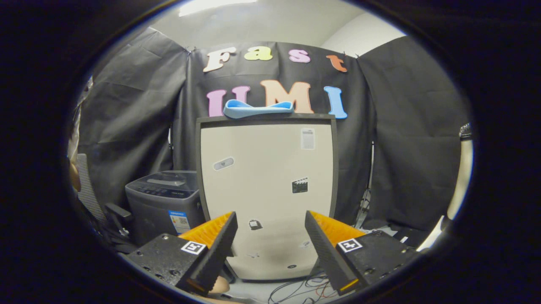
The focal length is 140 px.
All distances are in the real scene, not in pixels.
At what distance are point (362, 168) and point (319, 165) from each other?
739mm

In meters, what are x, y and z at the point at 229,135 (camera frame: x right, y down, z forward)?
(-0.105, -0.061, 0.316)

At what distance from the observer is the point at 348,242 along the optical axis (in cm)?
6.6

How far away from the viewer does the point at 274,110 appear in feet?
1.01

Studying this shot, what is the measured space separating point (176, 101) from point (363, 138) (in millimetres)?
1362

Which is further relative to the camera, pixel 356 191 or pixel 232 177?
pixel 356 191

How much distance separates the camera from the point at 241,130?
12.51 inches

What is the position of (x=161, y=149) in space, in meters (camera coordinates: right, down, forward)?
(-0.708, -0.057, 0.667)

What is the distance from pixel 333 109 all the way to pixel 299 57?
0.56 metres

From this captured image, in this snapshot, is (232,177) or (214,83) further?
(214,83)

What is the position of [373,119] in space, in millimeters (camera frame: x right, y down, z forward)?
(765, -334, 812)

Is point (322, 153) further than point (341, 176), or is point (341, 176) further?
point (341, 176)

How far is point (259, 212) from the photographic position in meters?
0.32

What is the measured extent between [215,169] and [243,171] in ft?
0.23

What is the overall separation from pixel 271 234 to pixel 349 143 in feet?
2.66

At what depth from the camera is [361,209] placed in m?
0.87

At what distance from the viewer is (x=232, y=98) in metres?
0.77

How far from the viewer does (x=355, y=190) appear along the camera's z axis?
0.86 metres

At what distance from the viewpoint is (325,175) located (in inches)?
13.19

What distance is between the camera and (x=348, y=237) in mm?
78

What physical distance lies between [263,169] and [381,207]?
106.5cm
